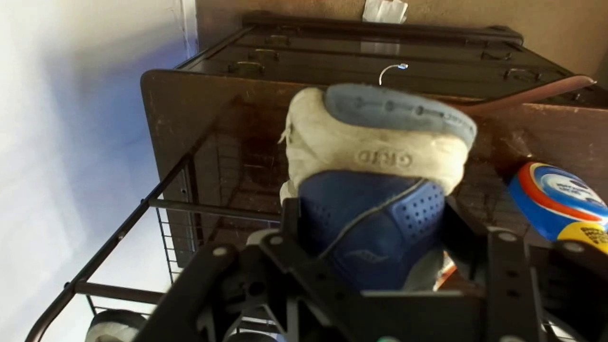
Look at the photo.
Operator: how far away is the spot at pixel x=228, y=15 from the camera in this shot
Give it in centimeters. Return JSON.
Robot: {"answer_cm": 129.7}
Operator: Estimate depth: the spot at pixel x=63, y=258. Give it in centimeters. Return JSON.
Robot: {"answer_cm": 81.9}
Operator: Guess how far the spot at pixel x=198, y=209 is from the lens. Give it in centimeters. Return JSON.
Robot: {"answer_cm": 55.9}
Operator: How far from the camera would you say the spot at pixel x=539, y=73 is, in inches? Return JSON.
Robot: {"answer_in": 30.5}
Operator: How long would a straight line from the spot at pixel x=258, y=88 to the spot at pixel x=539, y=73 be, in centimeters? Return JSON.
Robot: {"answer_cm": 63.0}
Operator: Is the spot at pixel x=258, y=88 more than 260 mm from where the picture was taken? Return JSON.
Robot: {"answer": true}
